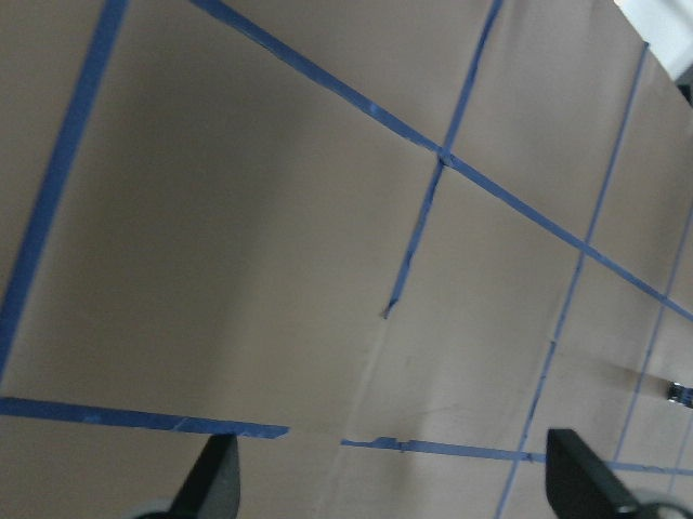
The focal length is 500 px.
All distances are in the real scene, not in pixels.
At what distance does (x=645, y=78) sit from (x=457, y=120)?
1.000 feet

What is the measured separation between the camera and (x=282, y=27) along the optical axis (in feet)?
1.01

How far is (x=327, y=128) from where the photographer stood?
0.34m

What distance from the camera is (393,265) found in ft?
1.30

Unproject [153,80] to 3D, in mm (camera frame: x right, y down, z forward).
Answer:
(-106, -98, 271)

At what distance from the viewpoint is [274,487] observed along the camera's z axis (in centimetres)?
36.8

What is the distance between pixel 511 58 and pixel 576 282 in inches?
10.22

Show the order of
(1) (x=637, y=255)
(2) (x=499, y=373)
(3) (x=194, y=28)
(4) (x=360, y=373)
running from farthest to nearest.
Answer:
(1) (x=637, y=255) > (2) (x=499, y=373) > (4) (x=360, y=373) > (3) (x=194, y=28)

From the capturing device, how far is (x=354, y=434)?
1.327 ft

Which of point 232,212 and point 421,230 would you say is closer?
point 232,212

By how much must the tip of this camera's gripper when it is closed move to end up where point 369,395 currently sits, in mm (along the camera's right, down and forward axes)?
(4, 51, 246)

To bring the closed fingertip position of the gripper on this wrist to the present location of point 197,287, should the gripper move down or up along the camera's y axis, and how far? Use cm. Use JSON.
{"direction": "up", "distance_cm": 4.2}

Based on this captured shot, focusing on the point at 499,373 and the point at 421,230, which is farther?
the point at 499,373

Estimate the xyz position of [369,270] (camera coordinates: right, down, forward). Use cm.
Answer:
(1.5, 0.7, 38.3)

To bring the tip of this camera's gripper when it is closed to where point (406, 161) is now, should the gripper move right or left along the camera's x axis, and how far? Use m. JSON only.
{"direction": "right", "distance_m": 0.031}

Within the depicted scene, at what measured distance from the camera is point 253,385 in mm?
342

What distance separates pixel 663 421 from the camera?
76.4 centimetres

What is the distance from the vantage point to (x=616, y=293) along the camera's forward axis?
0.61 metres

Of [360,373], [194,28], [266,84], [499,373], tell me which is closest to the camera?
[194,28]

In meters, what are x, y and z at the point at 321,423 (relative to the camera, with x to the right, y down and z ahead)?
(-0.022, 0.123, 0.382)

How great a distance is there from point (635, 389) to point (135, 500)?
0.65 metres

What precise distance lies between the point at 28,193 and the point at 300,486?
273 mm

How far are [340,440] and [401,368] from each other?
77 millimetres

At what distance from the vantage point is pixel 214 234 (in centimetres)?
30.7

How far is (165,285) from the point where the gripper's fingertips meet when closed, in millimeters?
186

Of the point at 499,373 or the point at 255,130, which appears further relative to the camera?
the point at 499,373

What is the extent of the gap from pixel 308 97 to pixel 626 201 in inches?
17.29
